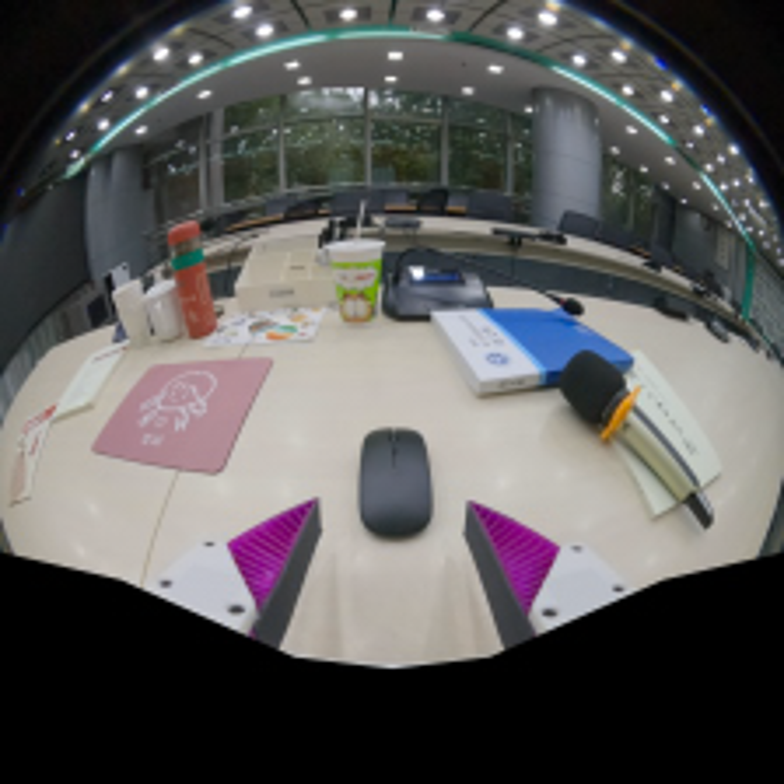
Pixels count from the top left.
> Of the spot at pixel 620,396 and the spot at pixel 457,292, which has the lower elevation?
The spot at pixel 457,292
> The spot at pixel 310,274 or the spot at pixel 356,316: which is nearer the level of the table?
The spot at pixel 356,316
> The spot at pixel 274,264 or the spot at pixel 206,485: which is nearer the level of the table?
The spot at pixel 206,485
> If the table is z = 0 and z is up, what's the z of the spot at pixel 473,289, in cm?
Approximately 4 cm
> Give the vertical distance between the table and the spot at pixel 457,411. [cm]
Approximately 0 cm
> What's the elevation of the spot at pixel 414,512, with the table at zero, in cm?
Approximately 2 cm
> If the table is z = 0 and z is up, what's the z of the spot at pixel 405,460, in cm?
Approximately 2 cm
